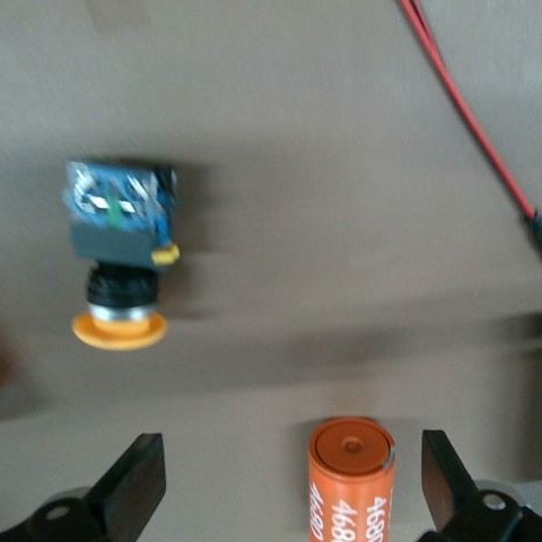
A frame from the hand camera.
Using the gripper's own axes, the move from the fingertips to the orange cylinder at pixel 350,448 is 2.4 cm to the right, 3.2 cm down and 5.8 cm forward.
